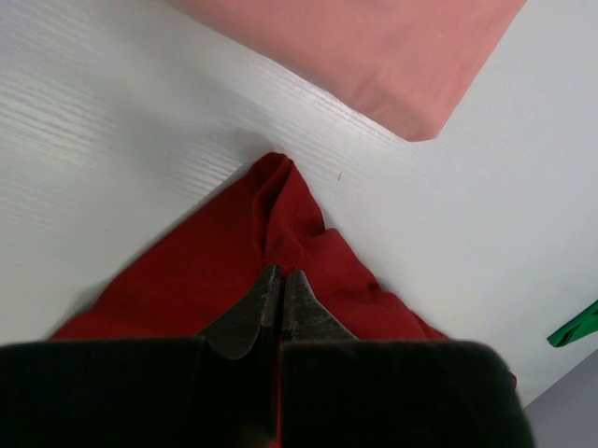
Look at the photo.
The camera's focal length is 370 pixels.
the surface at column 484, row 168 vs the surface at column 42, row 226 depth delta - 10.2 cm
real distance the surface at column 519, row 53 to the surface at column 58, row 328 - 37.2 cm
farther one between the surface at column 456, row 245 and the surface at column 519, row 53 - The surface at column 456, row 245
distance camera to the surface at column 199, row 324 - 27.6 cm
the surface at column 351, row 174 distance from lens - 26.3 cm
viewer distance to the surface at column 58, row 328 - 25.0 cm
